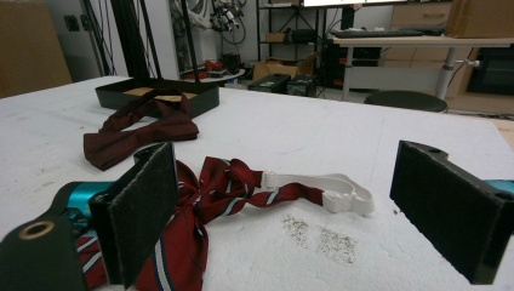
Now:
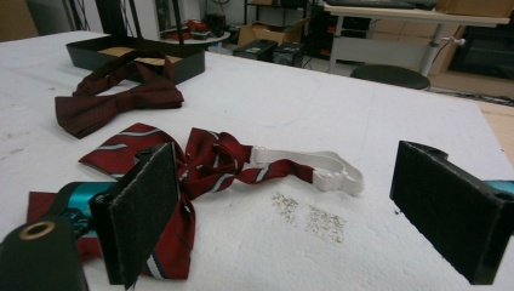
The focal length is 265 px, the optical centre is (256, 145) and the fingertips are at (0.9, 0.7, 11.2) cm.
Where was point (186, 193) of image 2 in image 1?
[199, 217]
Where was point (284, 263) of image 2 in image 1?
[294, 285]
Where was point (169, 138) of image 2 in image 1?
[184, 167]
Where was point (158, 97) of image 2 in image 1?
[175, 130]
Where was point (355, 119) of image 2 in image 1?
[365, 142]
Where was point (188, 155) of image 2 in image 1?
[202, 182]
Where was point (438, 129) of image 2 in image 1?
[451, 148]
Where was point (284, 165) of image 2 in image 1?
[294, 188]
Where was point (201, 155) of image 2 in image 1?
[214, 182]
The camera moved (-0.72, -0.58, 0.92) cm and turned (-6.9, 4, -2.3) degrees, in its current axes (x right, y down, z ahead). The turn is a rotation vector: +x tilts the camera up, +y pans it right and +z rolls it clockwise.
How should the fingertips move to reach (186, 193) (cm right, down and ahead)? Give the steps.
Same point in image 1: (199, 217)
Lens distortion: small
With the camera's turn undone = (199, 217) rotated by (6.9, -4, 2.3) degrees = (179, 182)
Disparity in y = 182 − 193 = -11 px
Pixels from centre = 182 − 145 = 37 px
Depth = (focal length × move down − pixels from centre × move ahead) / disparity = (265 × (-0.58) − 37 × 0.92) / (-11) = (-153.7 − 34.04) / (-11) = -187.74 / (-11) = 17.1 cm
Right of the camera = (x − centre x) × depth / focal length = (186 − 256) × 17.1 / 265 = -4.5 cm
Down from the camera = (y − centre y) × depth / focal length = (193 − 145) × 17.1 / 265 = 3.1 cm
Offset = (right, down, depth) − fingertips = (-4.5, 3.1, 17.1) − (0.9, 0.7, 11.2) = (-5.4, 2.4, 5.9) cm
Would closing now pinch that exact spot? no
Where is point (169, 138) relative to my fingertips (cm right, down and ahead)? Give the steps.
Same point in image 1: (184, 167)
Lens distortion: small
With the camera's turn undone = (184, 167) rotated by (6.9, -4, 2.3) degrees = (164, 132)
Disparity in y = 132 − 138 = -6 px, too small to triangulate
Depth ≈ 22.3 cm
Right of the camera = (x − centre x) × depth / focal length = (169 − 256) × 22.3 / 265 = -7.3 cm
Down from the camera = (y − centre y) × depth / focal length = (138 − 145) × 22.3 / 265 = -0.6 cm
Offset = (right, down, depth) − fingertips = (-7.3, -0.6, 22.3) − (0.9, 0.7, 11.2) = (-8.2, -1.3, 11.1) cm
Would closing now pinch that exact spot? no
